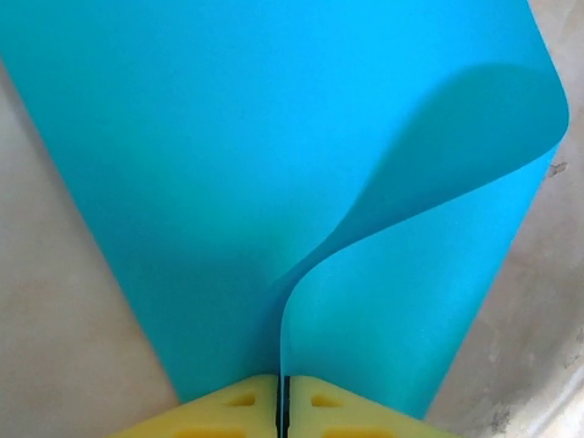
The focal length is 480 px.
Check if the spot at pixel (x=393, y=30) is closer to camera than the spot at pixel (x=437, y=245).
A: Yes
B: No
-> A
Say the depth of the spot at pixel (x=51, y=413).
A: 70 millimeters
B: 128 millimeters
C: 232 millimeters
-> A
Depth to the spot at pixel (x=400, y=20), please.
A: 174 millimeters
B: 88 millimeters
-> B
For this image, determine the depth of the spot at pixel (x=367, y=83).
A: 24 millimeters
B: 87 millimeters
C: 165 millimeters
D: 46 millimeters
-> B
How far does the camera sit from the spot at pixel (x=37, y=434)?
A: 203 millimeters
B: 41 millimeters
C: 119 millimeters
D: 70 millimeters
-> D
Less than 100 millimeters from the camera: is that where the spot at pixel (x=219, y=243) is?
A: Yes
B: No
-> A
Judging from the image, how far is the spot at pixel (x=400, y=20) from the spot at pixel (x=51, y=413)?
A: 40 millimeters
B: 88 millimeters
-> B
